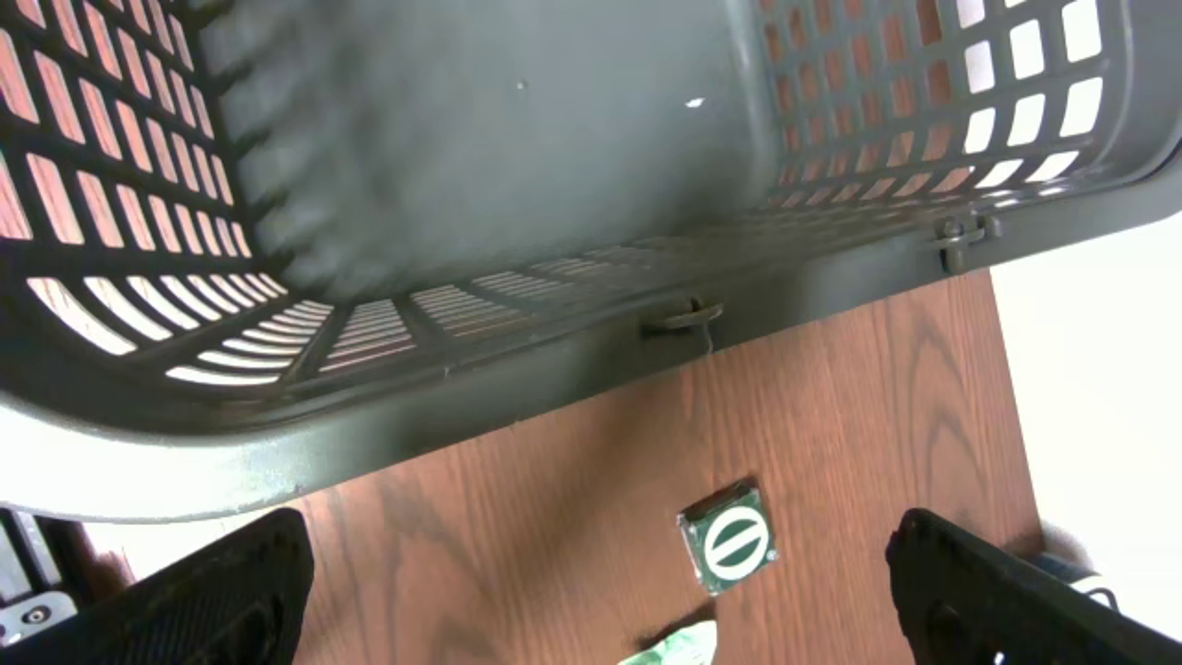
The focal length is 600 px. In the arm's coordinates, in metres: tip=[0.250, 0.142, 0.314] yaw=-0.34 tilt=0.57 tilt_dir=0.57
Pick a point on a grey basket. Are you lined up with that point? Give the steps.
Grey basket: at (392, 218)
Going straight down, the gripper lands at: (415, 375)
Error right in the image ≈ -0.016 m
Error up in the image ≈ 0.098 m
Image right, in the arm's axes = (cos(yaw), sin(yaw)) = (cos(-0.34), sin(-0.34)) = (0.943, -0.333)
Image up, in the arm's axes = (-sin(yaw), cos(yaw)) = (0.333, 0.943)
Move = error right × image right + error up × image up = -0.016 × (0.943, -0.333) + 0.098 × (0.333, 0.943) = (0.018, 0.098) m
New position = tip + move = (0.250, 0.142) + (0.018, 0.098) = (0.268, 0.240) m
Length of the move = √(0.018² + 0.098²) = 0.100 m
Lined up (within 0.02 m)? 0.100 ≥ 0.02, so no
